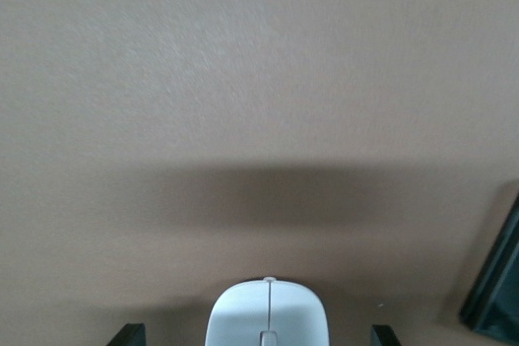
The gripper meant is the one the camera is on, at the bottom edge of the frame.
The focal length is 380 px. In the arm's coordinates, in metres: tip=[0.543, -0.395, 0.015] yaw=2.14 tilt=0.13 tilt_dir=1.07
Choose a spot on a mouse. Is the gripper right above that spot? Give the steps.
Mouse: at (267, 340)
Where the gripper would land: (258, 326)
Error right in the picture ≈ 0.003 m
Error up in the picture ≈ -0.006 m
Picture right, in the arm's axes = (cos(yaw), sin(yaw)) = (cos(2.14), sin(2.14)) = (-0.539, 0.842)
Picture up, in the arm's axes = (-sin(yaw), cos(yaw)) = (-0.842, -0.539)
Move = error right × picture right + error up × picture up = 0.003 × (-0.539, 0.842) + (-0.006) × (-0.842, -0.539) = (0.003, 0.006) m
New position = tip + move = (0.543, -0.395) + (0.003, 0.006) = (0.546, -0.389) m
Length of the move = √(0.003² + 0.006²) = 0.007 m
Lined up (within 0.02 m)? 0.007 < 0.02, so yes
